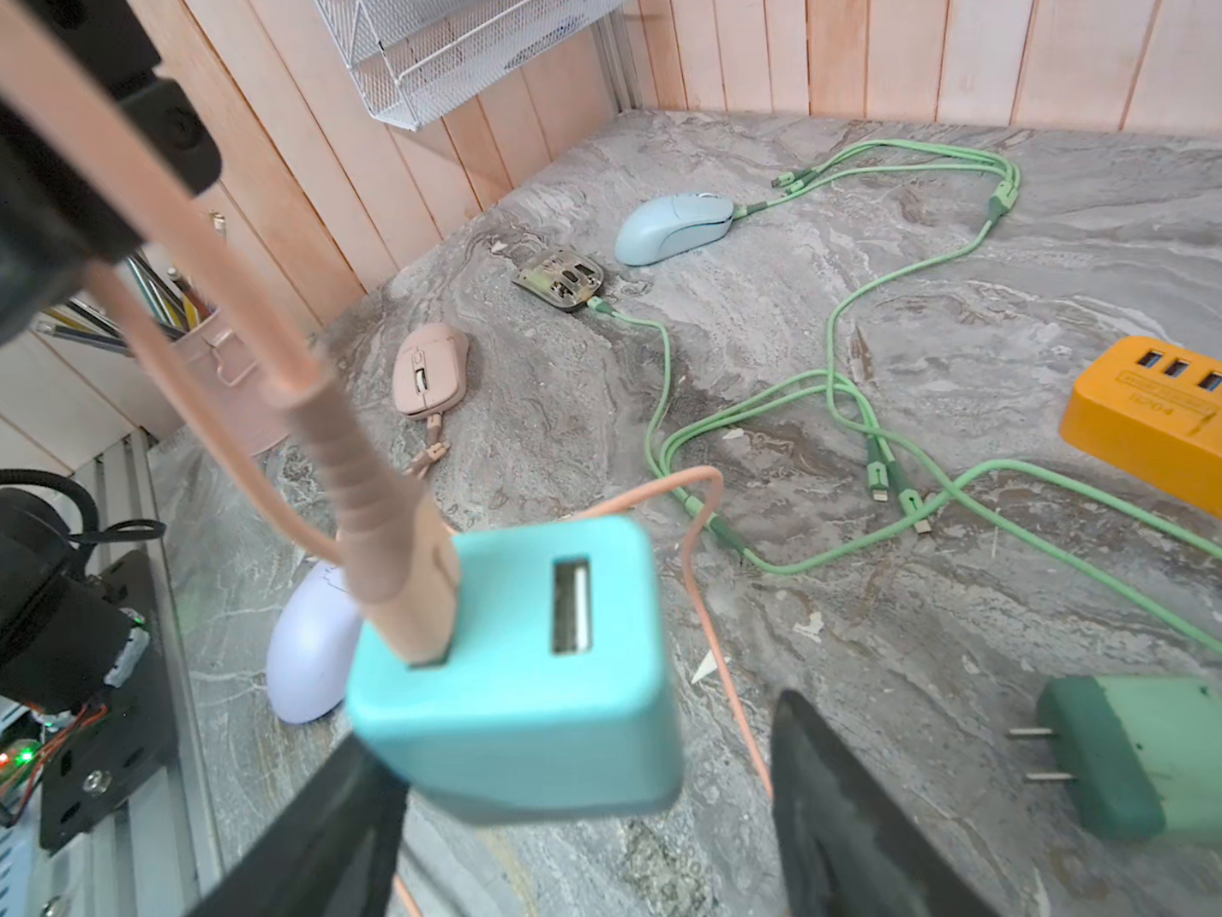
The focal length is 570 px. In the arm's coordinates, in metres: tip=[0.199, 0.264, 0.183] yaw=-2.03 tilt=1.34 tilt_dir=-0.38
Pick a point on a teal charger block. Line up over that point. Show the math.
Teal charger block: at (515, 676)
Where the gripper would land: (597, 726)
Offset right in the picture ≈ 0.000 m
Offset up in the picture ≈ -0.008 m (as if seen from straight overhead; perspective puts the point's pixel above the landing spot)
Picture right, in the arm's axes = (cos(yaw), sin(yaw)) = (cos(-2.03), sin(-2.03)) = (-0.443, -0.896)
Picture up, in the arm's axes = (-sin(yaw), cos(yaw)) = (0.896, -0.443)
Move = offset right × picture right + offset up × picture up = 0.000 × (-0.443, -0.896) + (-0.008) × (0.896, -0.443) = (-0.007, 0.004) m
New position = tip + move = (0.199, 0.264) + (-0.007, 0.004) = (0.192, 0.268) m
Distance to move = √((-0.007)² + 0.004²) = 0.008 m
Lined up already (within 0.02 m)? 0.008 < 0.02, so yes
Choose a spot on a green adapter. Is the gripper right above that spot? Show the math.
Green adapter: at (1156, 759)
Where the gripper would land: (597, 726)
Offset right in the picture ≈ 0.135 m
Offset up in the picture ≈ 0.031 m (as if seen from straight overhead; perspective puts the point's pixel below the landing spot)
Picture right, in the arm's axes = (cos(yaw), sin(yaw)) = (cos(-2.03), sin(-2.03)) = (-0.443, -0.896)
Picture up, in the arm's axes = (-sin(yaw), cos(yaw)) = (0.896, -0.443)
Move = offset right × picture right + offset up × picture up = 0.135 × (-0.443, -0.896) + 0.031 × (0.896, -0.443) = (-0.032, -0.135) m
New position = tip + move = (0.199, 0.264) + (-0.032, -0.135) = (0.167, 0.129) m
Distance to move = √((-0.032)² + (-0.135)²) = 0.139 m
Lined up (within 0.02 m)? 0.139 ≥ 0.02, so no
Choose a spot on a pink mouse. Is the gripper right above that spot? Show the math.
Pink mouse: at (428, 369)
Where the gripper would land: (597, 726)
Offset right in the picture ≈ -0.190 m
Offset up in the picture ≈ 0.331 m
Picture right, in the arm's axes = (cos(yaw), sin(yaw)) = (cos(-2.03), sin(-2.03)) = (-0.443, -0.896)
Picture up, in the arm's axes = (-sin(yaw), cos(yaw)) = (0.896, -0.443)
Move = offset right × picture right + offset up × picture up = -0.190 × (-0.443, -0.896) + 0.331 × (0.896, -0.443) = (0.381, 0.024) m
New position = tip + move = (0.199, 0.264) + (0.381, 0.024) = (0.580, 0.288) m
Distance to move = √(0.381² + 0.024²) = 0.382 m
Lined up (within 0.02 m)? 0.382 ≥ 0.02, so no
